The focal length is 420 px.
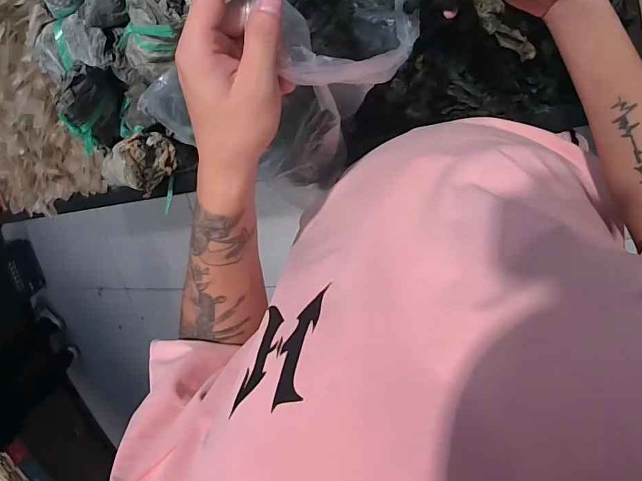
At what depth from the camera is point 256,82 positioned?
0.222 metres

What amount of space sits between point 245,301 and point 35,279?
2763 millimetres

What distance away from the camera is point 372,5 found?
1.199ft

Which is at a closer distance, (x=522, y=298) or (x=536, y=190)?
(x=522, y=298)

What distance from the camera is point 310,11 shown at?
1.239 ft

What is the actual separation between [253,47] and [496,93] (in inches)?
13.02

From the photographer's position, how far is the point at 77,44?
18.53 inches

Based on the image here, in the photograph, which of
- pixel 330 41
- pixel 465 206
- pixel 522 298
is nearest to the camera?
pixel 522 298

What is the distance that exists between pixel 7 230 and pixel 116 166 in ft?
9.021

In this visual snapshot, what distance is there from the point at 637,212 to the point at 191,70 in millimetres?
364

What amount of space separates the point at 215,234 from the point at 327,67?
0.140 m

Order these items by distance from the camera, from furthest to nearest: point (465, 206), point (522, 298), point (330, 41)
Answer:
1. point (330, 41)
2. point (465, 206)
3. point (522, 298)

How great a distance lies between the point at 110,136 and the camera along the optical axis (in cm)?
55.8

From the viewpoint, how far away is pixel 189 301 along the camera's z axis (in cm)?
34.7

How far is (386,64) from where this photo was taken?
28.3 cm

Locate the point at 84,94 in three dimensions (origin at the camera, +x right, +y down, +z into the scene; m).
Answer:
(-0.311, -0.178, 0.459)

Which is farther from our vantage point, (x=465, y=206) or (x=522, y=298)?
(x=465, y=206)

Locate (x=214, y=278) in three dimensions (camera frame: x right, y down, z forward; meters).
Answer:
(-0.084, 0.032, 0.326)

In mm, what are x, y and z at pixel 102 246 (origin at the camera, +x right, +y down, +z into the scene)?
(-1161, 74, 2028)

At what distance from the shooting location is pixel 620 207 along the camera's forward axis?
30.2cm

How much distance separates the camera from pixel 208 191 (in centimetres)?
27.2

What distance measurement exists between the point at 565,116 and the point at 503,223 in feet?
0.906
